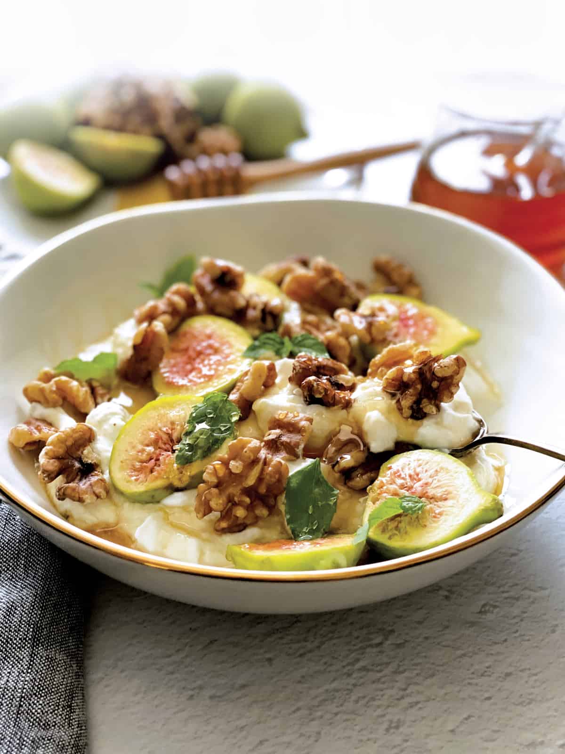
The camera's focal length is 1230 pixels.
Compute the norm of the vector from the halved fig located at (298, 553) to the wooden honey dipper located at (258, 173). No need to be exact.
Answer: Around 33 cm
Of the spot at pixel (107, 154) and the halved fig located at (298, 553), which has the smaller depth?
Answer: The halved fig located at (298, 553)
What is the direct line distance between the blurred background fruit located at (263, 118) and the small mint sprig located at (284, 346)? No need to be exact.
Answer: Around 28 cm
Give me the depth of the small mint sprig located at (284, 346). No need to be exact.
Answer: Around 48 cm
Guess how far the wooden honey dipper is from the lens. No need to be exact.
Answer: Around 67 cm
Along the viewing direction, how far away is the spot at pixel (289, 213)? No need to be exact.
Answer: Around 57 cm
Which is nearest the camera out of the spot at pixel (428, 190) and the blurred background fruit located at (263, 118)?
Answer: The spot at pixel (428, 190)
